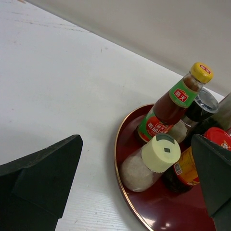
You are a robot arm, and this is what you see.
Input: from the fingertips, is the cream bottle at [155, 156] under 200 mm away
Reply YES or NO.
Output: YES
